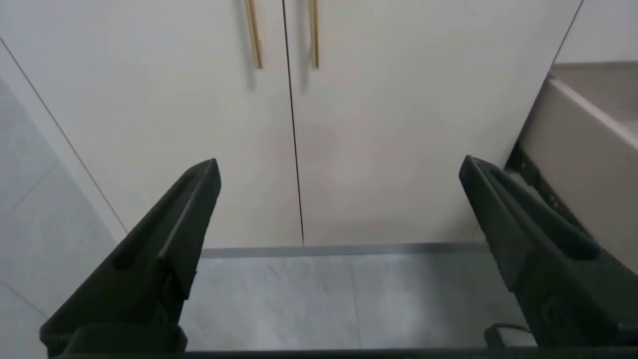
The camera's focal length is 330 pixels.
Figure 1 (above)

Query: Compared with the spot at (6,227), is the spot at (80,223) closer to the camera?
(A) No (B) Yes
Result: (A) No
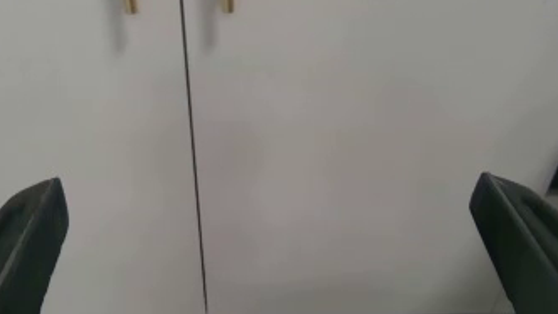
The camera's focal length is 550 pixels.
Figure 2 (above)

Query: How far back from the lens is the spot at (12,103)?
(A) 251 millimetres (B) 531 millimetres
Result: (B) 531 millimetres
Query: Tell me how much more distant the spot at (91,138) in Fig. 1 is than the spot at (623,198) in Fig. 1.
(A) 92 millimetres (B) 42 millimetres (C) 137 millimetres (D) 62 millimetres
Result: (C) 137 millimetres
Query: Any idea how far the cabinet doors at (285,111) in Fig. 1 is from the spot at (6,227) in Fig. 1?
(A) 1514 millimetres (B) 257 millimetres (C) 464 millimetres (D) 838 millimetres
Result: (C) 464 millimetres
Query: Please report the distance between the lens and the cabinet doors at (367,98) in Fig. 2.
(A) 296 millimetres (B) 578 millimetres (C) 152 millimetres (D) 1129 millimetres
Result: (B) 578 millimetres
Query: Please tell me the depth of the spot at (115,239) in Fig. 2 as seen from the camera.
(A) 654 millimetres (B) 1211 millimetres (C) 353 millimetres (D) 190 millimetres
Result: (A) 654 millimetres
